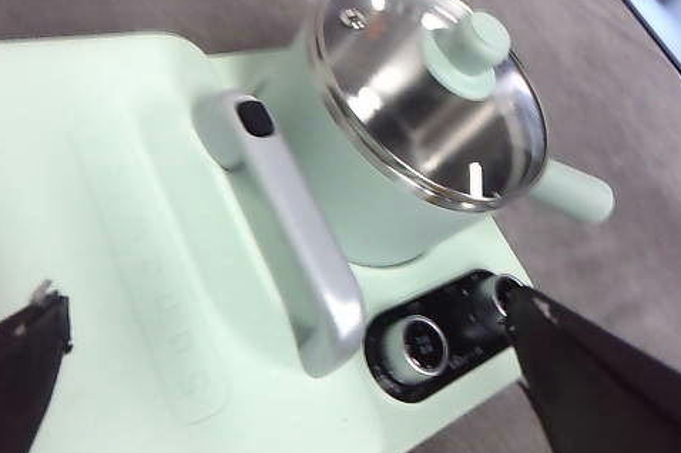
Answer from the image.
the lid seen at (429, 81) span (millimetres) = 149
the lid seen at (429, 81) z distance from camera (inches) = 13.3
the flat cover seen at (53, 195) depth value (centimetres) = 28.2
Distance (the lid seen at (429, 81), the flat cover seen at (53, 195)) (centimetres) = 19.2
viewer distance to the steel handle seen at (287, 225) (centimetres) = 28.7
